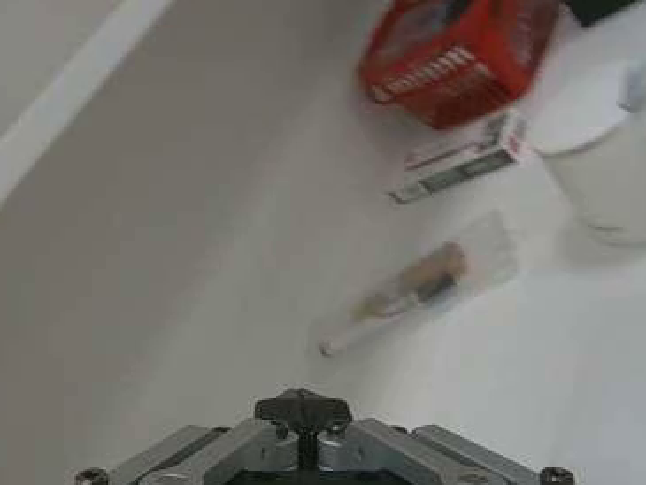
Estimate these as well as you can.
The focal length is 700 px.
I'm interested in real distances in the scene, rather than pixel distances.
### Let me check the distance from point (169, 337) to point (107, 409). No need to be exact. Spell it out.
Eighty-three millimetres

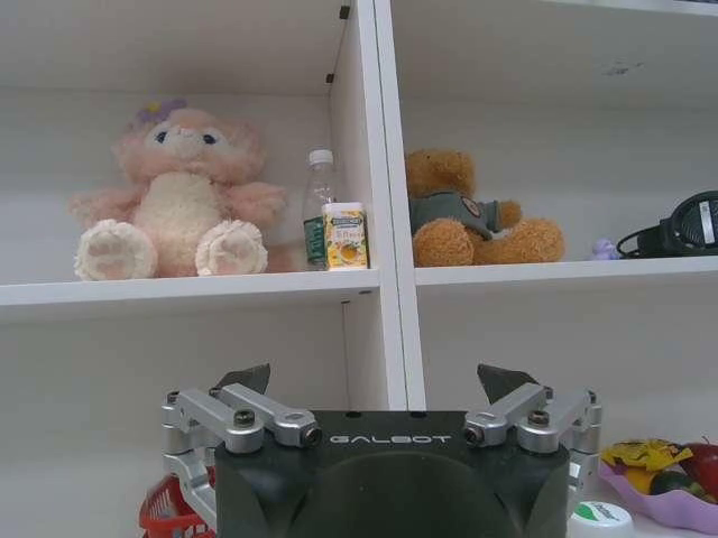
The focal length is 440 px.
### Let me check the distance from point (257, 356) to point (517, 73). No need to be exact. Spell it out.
Five hundred ninety-five millimetres

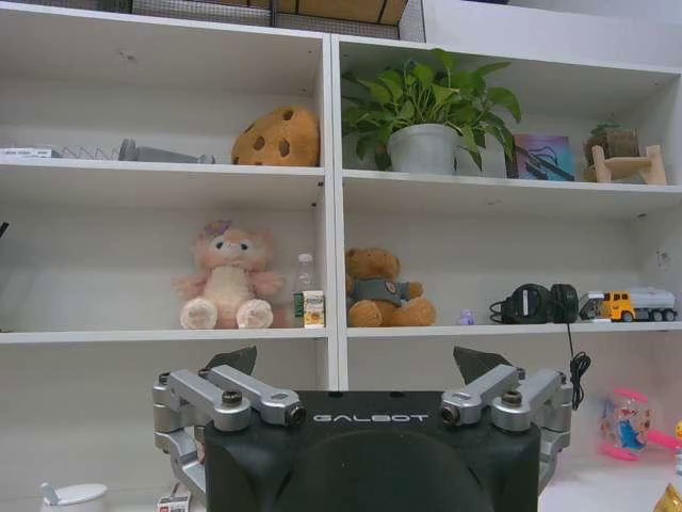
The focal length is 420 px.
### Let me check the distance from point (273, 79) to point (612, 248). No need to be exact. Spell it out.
One thousand one hundred thirty-one millimetres

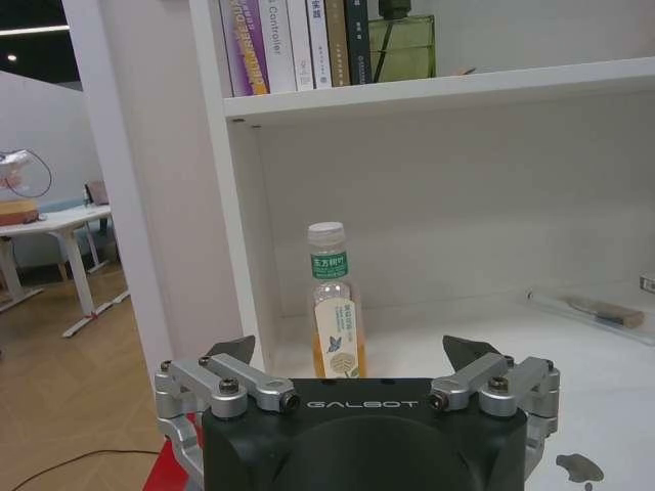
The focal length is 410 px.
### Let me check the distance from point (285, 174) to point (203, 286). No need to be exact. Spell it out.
Two hundred forty-eight millimetres

